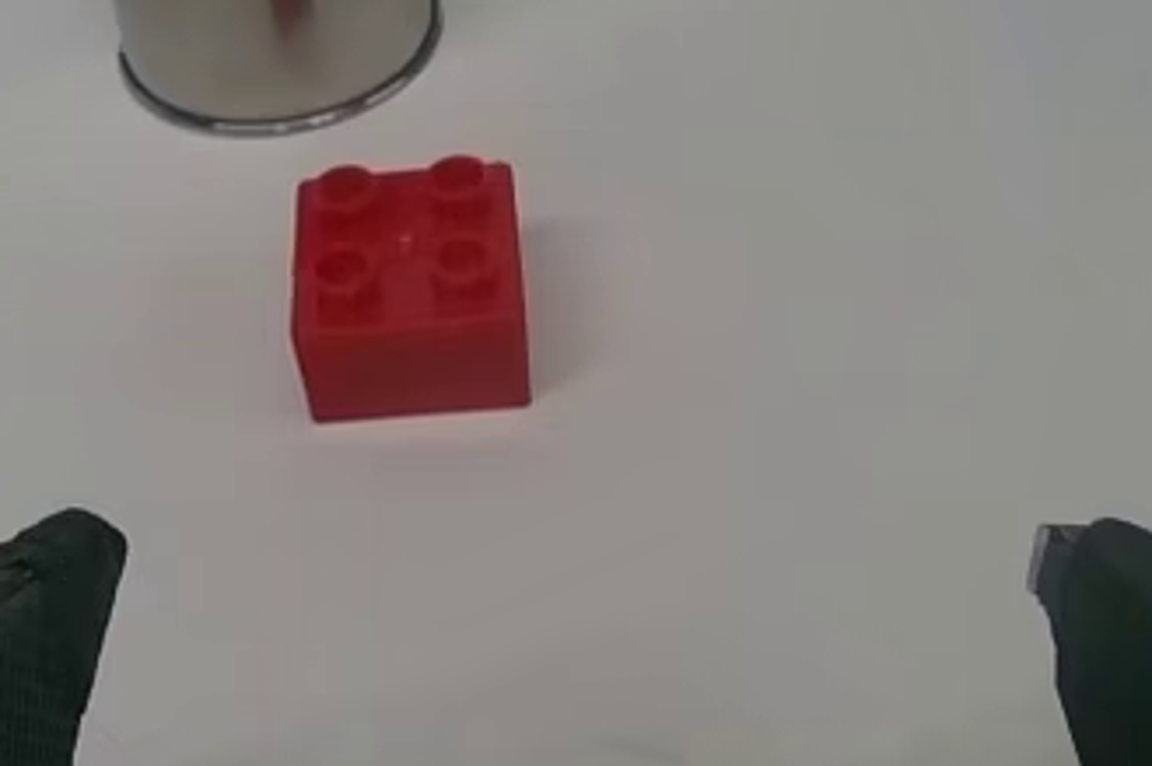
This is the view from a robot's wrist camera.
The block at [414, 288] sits 18.3 cm from the camera.
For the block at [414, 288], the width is 3.1 cm.
